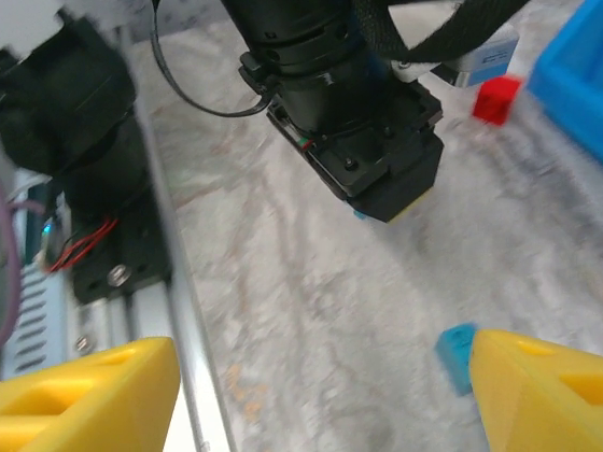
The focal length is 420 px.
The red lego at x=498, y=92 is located 35.3 centimeters from the end effector's fingertips.
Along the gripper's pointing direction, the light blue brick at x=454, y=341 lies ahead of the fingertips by 11.4 centimeters.
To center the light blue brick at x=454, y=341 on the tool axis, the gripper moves 7.8 centimeters right and 11.0 centimeters down.
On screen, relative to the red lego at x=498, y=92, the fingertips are lower.
